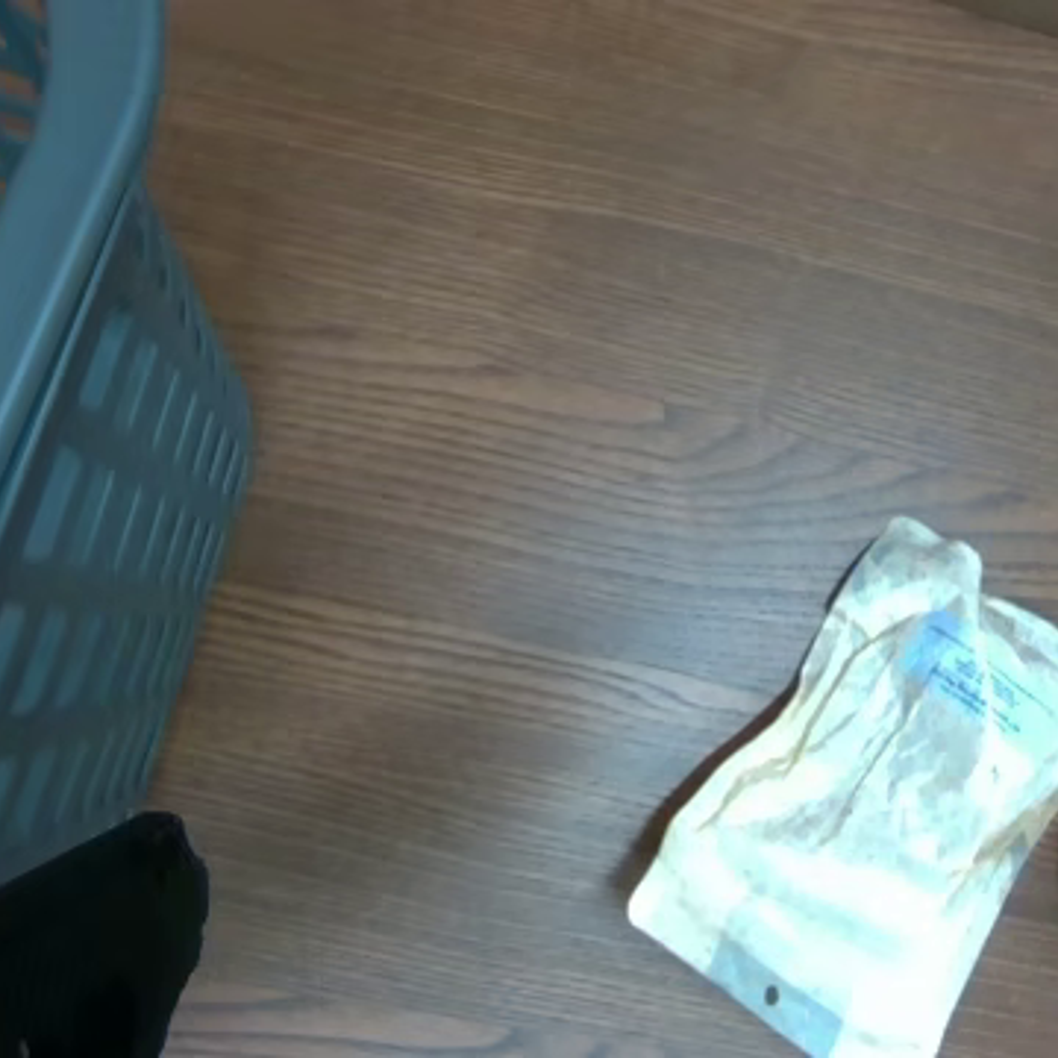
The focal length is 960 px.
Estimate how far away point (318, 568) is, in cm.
42.4
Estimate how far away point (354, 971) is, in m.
0.40
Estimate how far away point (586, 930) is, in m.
0.42
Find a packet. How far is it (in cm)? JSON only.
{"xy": [844, 853], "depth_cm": 41.4}
